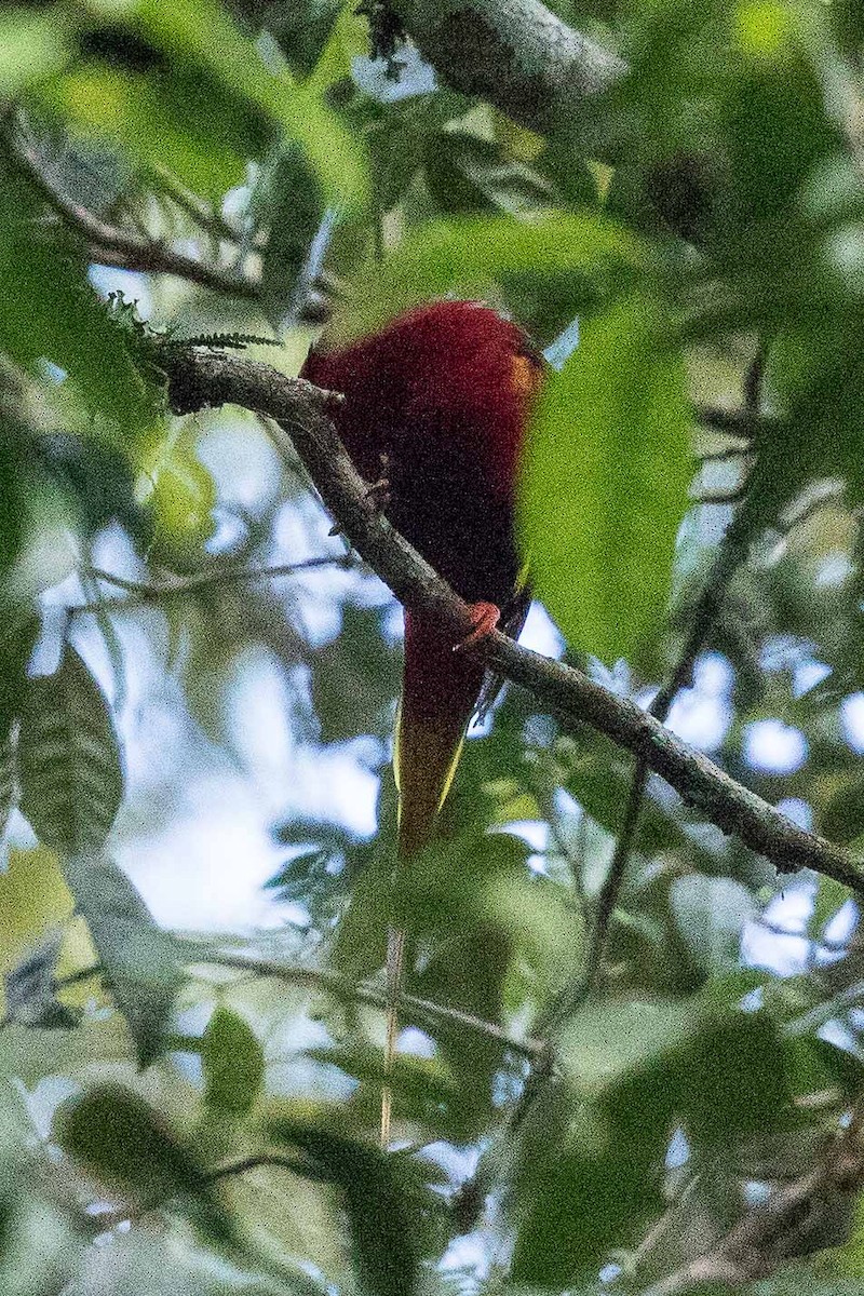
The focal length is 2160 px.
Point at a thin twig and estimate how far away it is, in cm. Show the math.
Pixel: (662, 709)
Edges: (569, 1015), (760, 356)
Apparent size = sqrt((760 - 569)**2 + (1015 - 356)**2) = 686 px
True size ~ 33.8 cm
Depth = focal length * true size / apparent size = 2160 * 33.8 / 686 = 106.4 cm
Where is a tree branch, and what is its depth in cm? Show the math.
Pixel: (199, 582)
Edges: (69, 608), (354, 558)
Apparent size = sqrt((354 - 69)**2 + (608 - 558)**2) = 289 px
True size ~ 16.7 cm
Depth = focal length * true size / apparent size = 2160 * 16.7 / 289 = 124.8 cm
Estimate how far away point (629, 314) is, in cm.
61.9
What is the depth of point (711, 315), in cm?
61.2
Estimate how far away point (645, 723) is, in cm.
107.7
